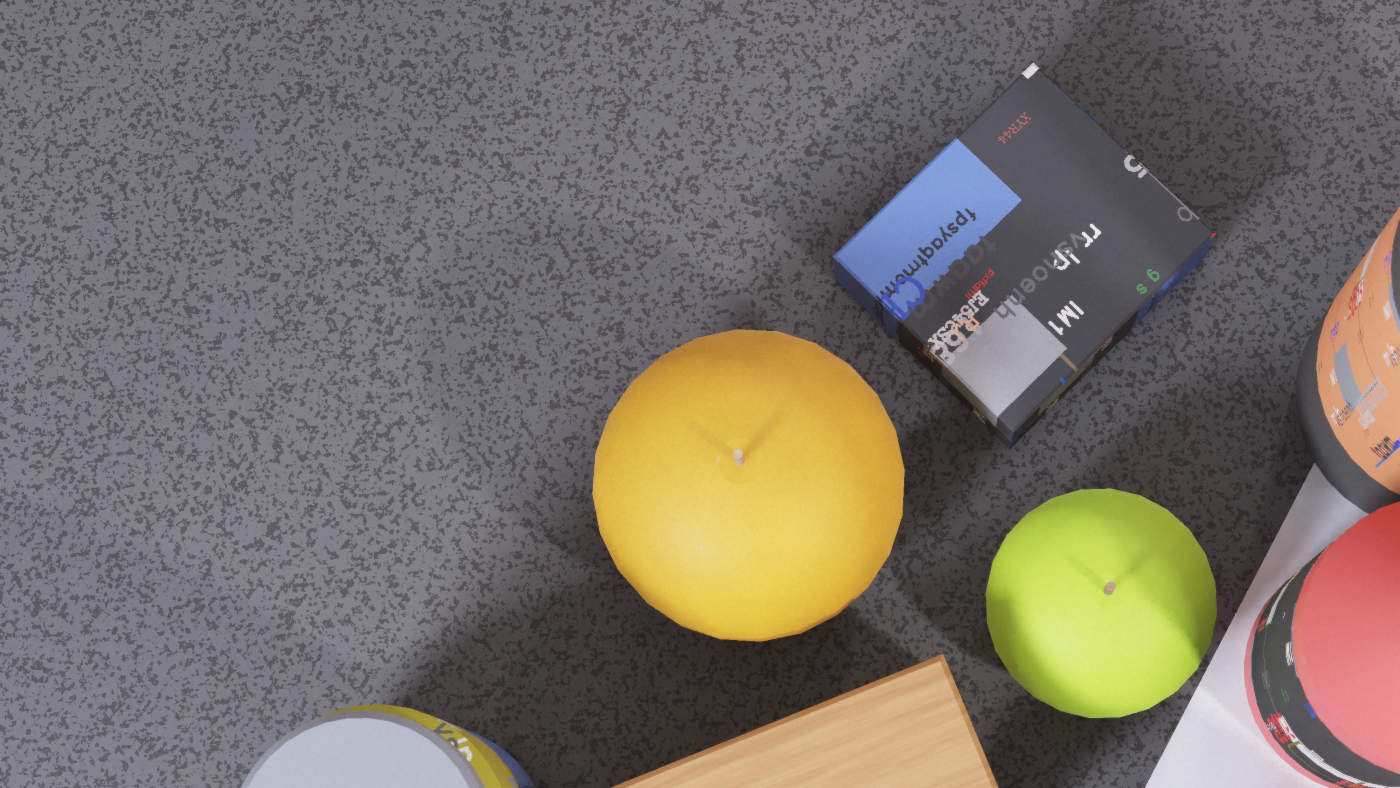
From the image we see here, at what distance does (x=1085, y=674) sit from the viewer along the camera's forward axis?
2.253 ft

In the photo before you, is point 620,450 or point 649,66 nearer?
point 620,450

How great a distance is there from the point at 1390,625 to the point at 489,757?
228 mm

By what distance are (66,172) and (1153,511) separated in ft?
1.104

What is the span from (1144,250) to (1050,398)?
0.048 m

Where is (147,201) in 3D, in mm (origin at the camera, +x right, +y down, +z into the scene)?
(-164, -57, 783)

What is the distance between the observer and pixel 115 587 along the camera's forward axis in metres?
0.762

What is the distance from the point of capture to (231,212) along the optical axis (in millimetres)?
781

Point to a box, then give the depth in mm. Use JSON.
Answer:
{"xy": [1022, 255], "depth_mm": 730}

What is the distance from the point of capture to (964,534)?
74.6 centimetres

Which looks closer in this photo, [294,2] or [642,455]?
[642,455]

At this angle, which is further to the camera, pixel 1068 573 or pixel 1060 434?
pixel 1060 434

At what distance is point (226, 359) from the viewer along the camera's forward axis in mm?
772

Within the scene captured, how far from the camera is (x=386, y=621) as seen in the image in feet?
2.472

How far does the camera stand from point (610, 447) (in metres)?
0.697

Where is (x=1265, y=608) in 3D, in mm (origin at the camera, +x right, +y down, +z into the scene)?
(155, 59, 722)

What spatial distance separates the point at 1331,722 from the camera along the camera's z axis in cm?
62.6

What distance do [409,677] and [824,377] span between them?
0.155m
